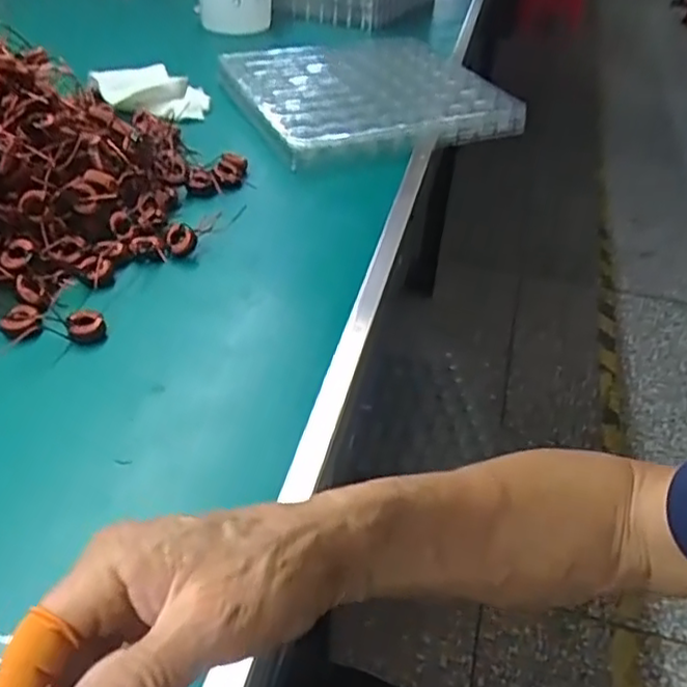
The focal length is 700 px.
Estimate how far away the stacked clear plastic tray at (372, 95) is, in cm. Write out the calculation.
Edges: (253, 124), (516, 97)
Real size ≈ 32.6 cm
Apparent size = √((516 - 253)² + (124 - 97)²) = 264 px
Depth = focal length × real size / apparent size = 700 × 32.6 / 264 = 86.4 cm
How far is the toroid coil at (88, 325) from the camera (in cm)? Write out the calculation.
Edges: (65, 327), (107, 327)
Real size ≈ 3.0 cm
Apparent size = 107 - 65 = 42 px
Depth = focal length × real size / apparent size = 700 × 3.0 / 42 = 50.0 cm
